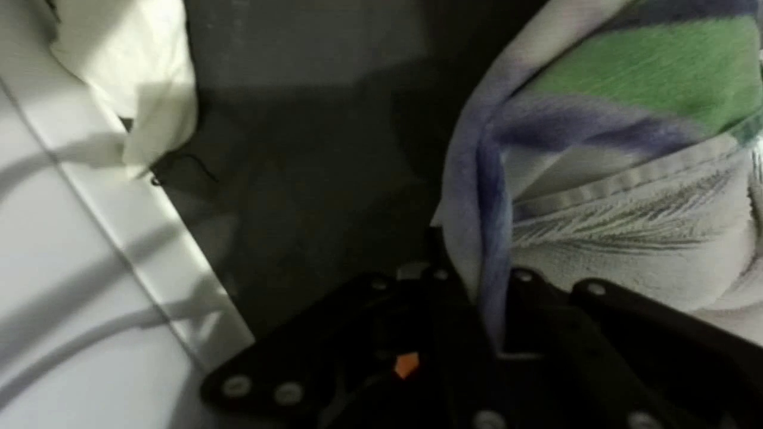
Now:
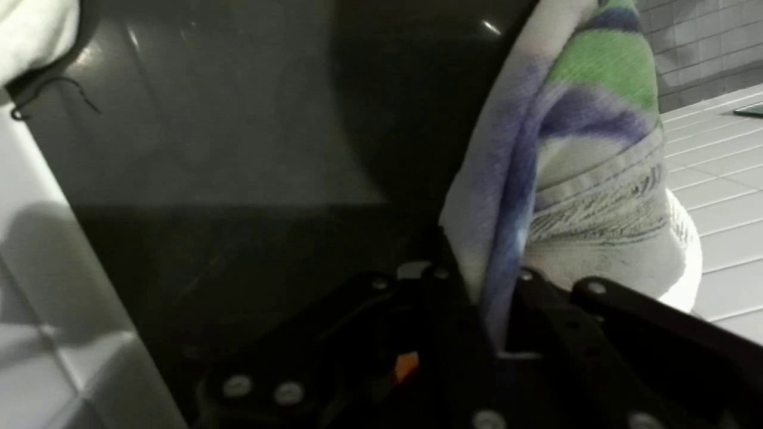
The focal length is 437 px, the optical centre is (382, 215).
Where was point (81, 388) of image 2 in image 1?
hidden
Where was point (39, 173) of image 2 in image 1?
[175, 224]
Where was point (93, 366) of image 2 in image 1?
hidden
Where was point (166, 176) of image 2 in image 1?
[271, 228]
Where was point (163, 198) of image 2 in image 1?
[269, 244]
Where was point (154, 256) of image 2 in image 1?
[264, 285]
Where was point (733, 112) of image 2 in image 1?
out of view
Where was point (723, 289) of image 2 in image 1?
out of view
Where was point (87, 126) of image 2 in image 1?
[208, 189]
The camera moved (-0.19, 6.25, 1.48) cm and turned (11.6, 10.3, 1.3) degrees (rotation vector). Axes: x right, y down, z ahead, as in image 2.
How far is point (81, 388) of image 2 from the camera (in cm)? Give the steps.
Match in image 1: hidden, so can't triangulate
Estimated depth ≈ 16.1 cm
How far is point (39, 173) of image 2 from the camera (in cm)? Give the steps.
Match in image 1: (175, 224)
Lens distortion: small
With the camera's turn undone = (175, 224) rotated by (-11.6, -10.3, -1.3) degrees = (62, 327)
Parallax in y = 327 - 173 = 154 px
Pixels from centre = 327 - 215 = 112 px
Depth = (focal length × move down - pixels from centre × move ahead) / parallax = (437 × 6.25 - 112 × 1.48) / 154 = (2731.25 - 165.76) / 154 = 2565.49 / 154 = 16.7 cm
